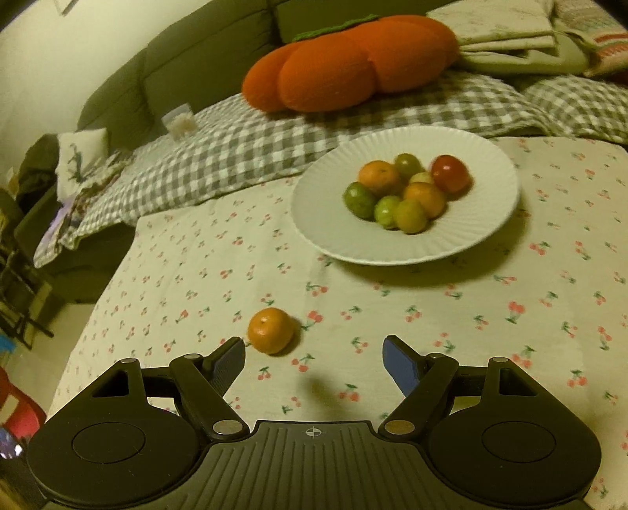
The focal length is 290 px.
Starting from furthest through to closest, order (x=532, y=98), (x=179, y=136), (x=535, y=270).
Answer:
1. (x=179, y=136)
2. (x=532, y=98)
3. (x=535, y=270)

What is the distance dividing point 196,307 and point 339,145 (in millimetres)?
259

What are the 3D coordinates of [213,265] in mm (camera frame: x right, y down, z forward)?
(-117, -6, 324)

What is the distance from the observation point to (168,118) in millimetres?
554

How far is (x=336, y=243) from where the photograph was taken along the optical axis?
0.745 feet

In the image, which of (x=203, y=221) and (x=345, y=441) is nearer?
(x=345, y=441)

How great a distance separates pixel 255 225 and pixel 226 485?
1.036 ft

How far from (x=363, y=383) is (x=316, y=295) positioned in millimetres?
87

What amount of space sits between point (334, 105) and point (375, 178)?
14.8cm

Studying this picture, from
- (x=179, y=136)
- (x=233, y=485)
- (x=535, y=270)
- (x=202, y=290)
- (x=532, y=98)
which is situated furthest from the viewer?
(x=179, y=136)

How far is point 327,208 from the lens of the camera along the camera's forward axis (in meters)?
0.276

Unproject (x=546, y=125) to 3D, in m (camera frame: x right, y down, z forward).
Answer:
(0.289, -0.182, 0.245)

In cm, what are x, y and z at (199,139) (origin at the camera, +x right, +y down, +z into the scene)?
(-21.3, -24.3, 47.2)

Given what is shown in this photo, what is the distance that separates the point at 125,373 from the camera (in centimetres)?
7.4

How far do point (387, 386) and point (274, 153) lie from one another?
1.090 feet

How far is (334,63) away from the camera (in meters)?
0.293

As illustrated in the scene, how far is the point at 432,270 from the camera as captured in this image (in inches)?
8.54

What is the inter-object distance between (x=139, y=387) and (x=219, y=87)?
0.982 meters

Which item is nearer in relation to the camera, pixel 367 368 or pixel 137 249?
pixel 367 368

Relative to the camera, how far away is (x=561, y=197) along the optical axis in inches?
8.19

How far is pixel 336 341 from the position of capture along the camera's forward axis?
209mm

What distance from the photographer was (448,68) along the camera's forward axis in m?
0.398

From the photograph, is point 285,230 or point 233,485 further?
point 285,230
